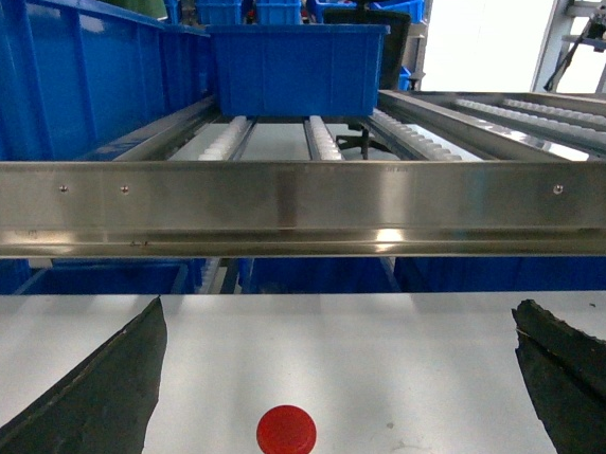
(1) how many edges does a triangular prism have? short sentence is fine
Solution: A triangular prism has nine edges.
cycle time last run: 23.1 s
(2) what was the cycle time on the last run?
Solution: 23.1 s
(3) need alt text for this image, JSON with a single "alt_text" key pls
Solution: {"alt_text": "Gripper camera view of a white surface with a red disc on it, in front of metal beams and blue panels"}
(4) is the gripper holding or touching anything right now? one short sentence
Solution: The gripper doesn't appear to be holding anything, with open space between its two dark fingers.
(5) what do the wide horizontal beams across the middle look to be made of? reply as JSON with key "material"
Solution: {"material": "metal"}
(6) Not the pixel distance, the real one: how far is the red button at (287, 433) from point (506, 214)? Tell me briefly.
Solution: Looks like 28.6cm.
